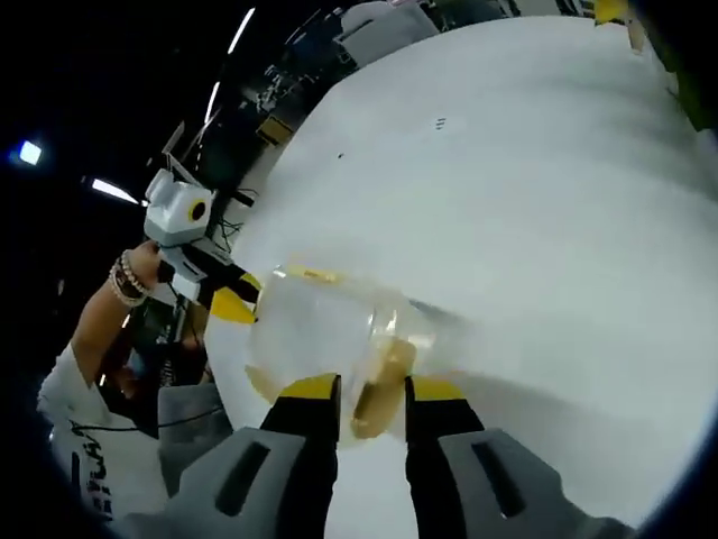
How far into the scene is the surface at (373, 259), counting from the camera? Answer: That's 25.8 centimetres.
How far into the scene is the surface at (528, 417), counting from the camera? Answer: That's 10.8 centimetres.
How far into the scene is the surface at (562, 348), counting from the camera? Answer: That's 11.1 centimetres.
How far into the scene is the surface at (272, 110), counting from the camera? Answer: That's 425.5 centimetres.
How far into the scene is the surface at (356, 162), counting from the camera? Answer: That's 37.1 centimetres.
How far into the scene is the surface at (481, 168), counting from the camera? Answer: That's 20.3 centimetres.
